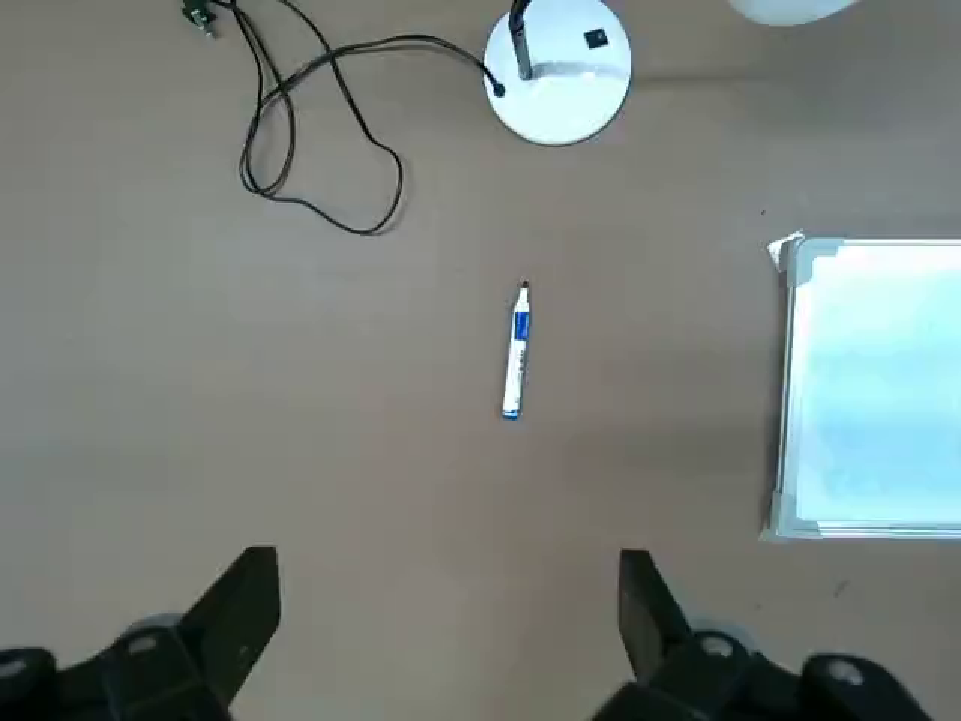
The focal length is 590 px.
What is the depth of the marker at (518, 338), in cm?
58.1
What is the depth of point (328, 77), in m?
0.571
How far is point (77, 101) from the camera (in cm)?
58.5
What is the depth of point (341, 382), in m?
0.600
